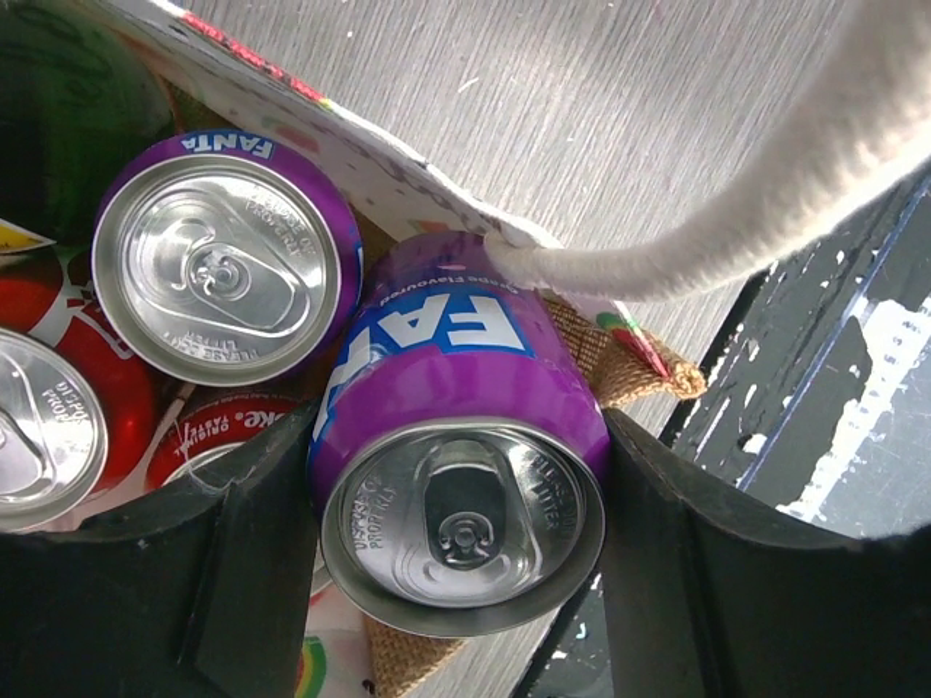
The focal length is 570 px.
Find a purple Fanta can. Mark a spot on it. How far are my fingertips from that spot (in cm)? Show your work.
Where the fingertips would meet: pixel (456, 416), depth ≈ 14.9 cm
Purple Fanta can: pixel (457, 464), depth ≈ 10.2 cm
Forward = object depth − fingertip depth = 10.2 − 14.9 = -4.7 cm
Right of the fingertips ≈ 0.1 cm
Down from the fingertips ≈ 0.3 cm
Straight-line distance = √(forward² + right² + down²) = √((-4.7)² + 0.1² + 0.3²) = 4.7 cm
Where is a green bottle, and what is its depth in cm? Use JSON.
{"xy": [82, 108], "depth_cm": 13.3}
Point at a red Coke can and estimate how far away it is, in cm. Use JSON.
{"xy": [50, 304], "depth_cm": 13.5}
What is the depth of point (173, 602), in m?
0.07
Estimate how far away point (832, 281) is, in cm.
31.2
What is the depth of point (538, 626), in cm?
34.6
